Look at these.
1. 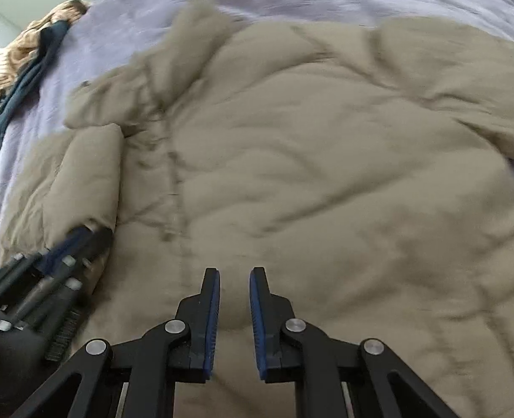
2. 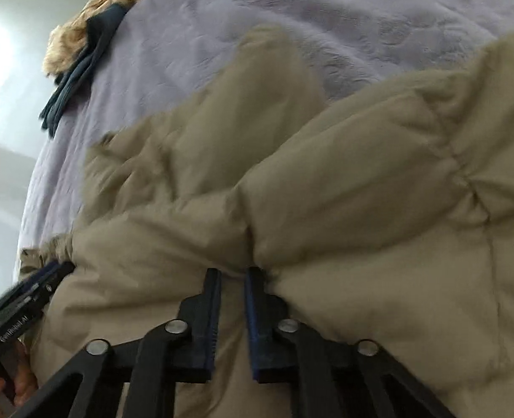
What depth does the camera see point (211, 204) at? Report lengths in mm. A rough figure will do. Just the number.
118
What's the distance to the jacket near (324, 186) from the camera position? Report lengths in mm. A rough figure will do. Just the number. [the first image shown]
164
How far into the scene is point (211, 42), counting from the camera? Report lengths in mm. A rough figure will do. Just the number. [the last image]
287
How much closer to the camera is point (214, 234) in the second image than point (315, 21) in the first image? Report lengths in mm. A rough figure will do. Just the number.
140
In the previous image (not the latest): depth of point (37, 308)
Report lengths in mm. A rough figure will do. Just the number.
102
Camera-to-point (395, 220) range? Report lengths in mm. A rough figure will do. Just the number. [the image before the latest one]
138
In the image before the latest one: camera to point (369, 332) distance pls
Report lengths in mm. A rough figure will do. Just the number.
122
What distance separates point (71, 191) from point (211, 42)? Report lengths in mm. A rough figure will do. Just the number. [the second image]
352
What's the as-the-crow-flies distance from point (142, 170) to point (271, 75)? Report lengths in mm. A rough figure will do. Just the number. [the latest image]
111
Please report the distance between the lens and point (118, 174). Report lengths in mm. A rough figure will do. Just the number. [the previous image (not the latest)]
221
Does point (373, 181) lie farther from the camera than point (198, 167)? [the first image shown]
no
